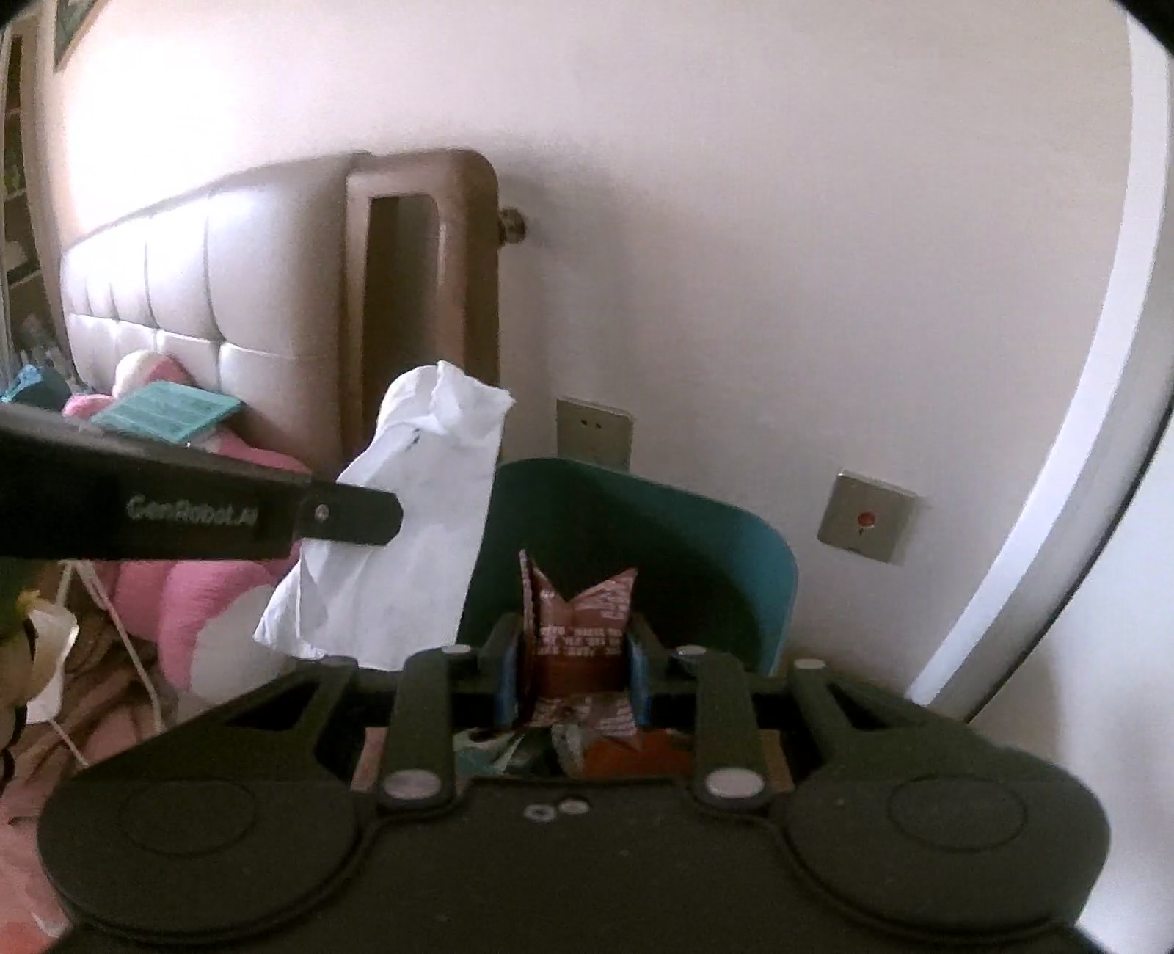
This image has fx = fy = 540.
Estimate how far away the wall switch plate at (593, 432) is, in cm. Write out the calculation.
True size ≈ 8.2 cm
Opposite edges: (556, 425), (631, 442)
Size in pixels = sqrt((631 - 556)^2 + (442 - 425)^2) = 77 px
Distance = focal length * true size / size in pixels = 540 * 8.2 / 77 = 57.5 cm
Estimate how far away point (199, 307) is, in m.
0.563
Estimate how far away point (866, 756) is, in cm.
5.5
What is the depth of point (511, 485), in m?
0.376
